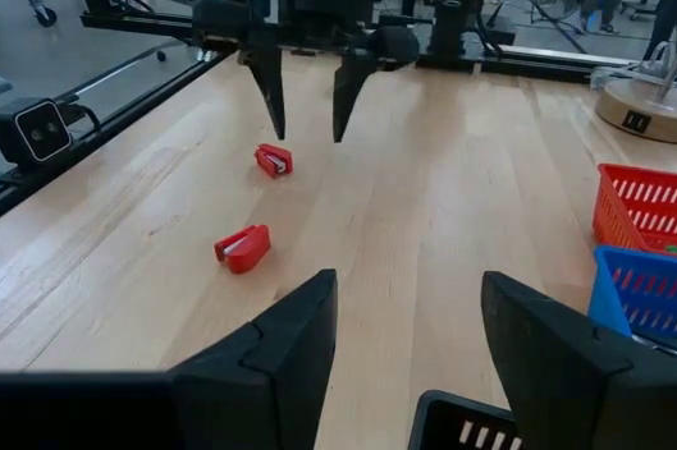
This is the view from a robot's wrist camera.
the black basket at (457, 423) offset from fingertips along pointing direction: 0.03m
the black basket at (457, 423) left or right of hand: right
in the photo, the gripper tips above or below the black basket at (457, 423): above
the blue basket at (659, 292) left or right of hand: right
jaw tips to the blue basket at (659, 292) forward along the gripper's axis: 0.13m
